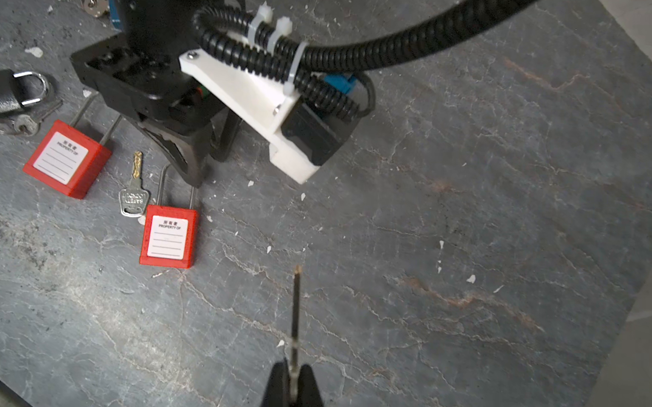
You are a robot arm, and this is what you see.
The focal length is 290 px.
Q1. Find which of the point at x=396, y=269 and the point at x=287, y=104 lies farther from the camera. Reply in plain English.
A1. Between the point at x=287, y=104 and the point at x=396, y=269, the one that lies farther from the camera is the point at x=396, y=269.

Q2. Say how far the point at x=287, y=104 is from the point at x=82, y=253. No need to be exact. Reply in plain English.
A2. A string stretched from the point at x=287, y=104 to the point at x=82, y=253 would measure 210 mm.

Q3. What distance separates the point at x=82, y=253 from the camera? No need to be exact. Reply in plain English.
A3. From where the picture was taken, the point at x=82, y=253 is about 210 mm away.

Q4. Please tell me whether the point at x=537, y=99 or the point at x=327, y=263 is farther from the camera. Reply in plain English.
A4. Of the point at x=537, y=99 and the point at x=327, y=263, the one sitting further away is the point at x=537, y=99.

Q5. Estimate how far the point at x=331, y=383 lies from the point at x=537, y=99 in the physical scene. No need to be exact. Reply in plain English.
A5. A straight line from the point at x=537, y=99 to the point at x=331, y=383 would be 379 mm long.

Q6. Need depth of the point at x=331, y=383 from the camera. No need to be exact. Reply in plain English.
A6. Looking through the camera, the point at x=331, y=383 is about 260 mm away.

Q7. I'd like the distance from the camera to the point at x=209, y=106. No need to be exact. Reply in plain English.
A7. The point at x=209, y=106 lies at roughly 170 mm from the camera.

